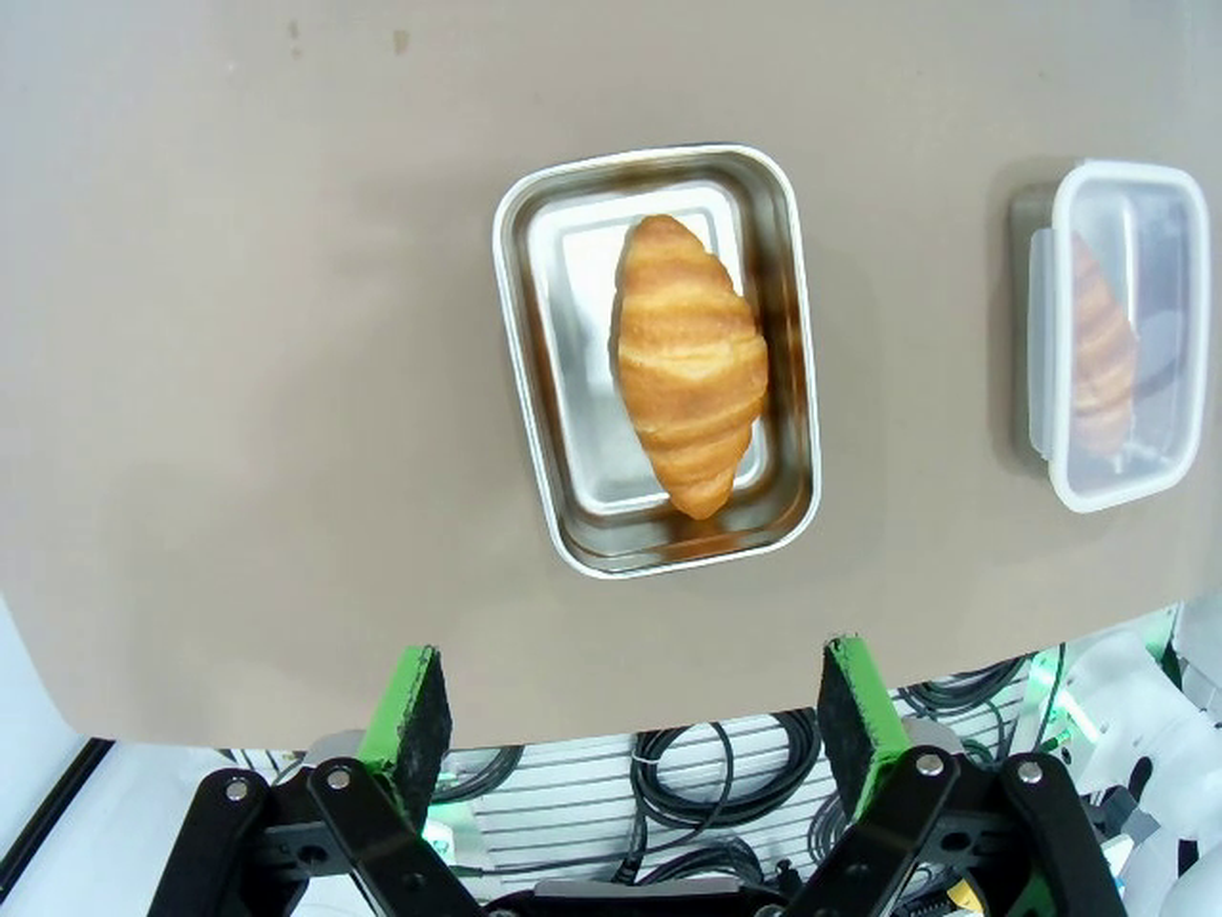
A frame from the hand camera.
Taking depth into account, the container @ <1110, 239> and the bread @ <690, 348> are 29 centimetres apart.
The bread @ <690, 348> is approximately 7 centimetres in width.
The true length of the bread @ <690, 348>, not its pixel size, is 14 centimetres.
